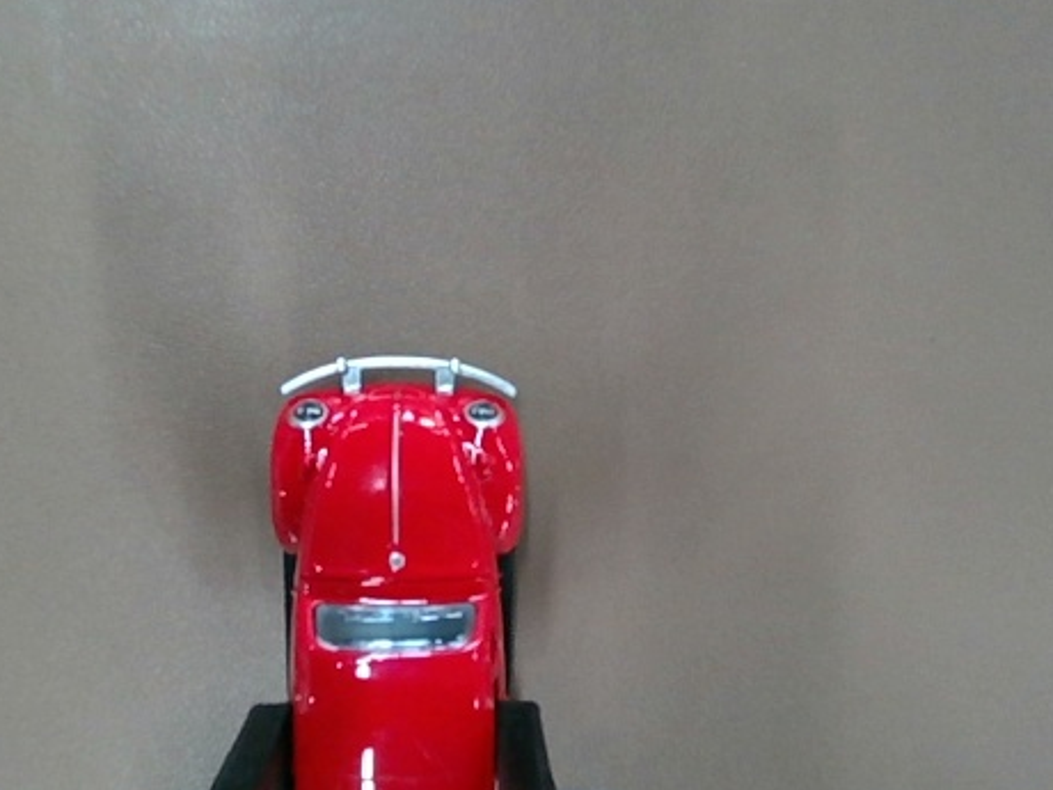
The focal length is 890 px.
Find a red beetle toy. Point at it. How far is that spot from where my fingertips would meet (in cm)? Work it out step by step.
Where the fingertips would meet: at (395, 753), depth ≈ 16.4 cm
Red beetle toy: at (394, 475), depth ≈ 14.7 cm
Ahead = object depth − fingertip depth = 14.7 − 16.4 = -1.7 cm
Right of the fingertips ≈ 0.1 cm
Down from the fingertips ≈ -5.3 cm
Distance = √(ahead² + right² + down²) = √((-1.7)² + 0.1² + (-5.3)²) = 5.6 cm
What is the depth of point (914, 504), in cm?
18.3
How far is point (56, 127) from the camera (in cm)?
16.4
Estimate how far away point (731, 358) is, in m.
0.177
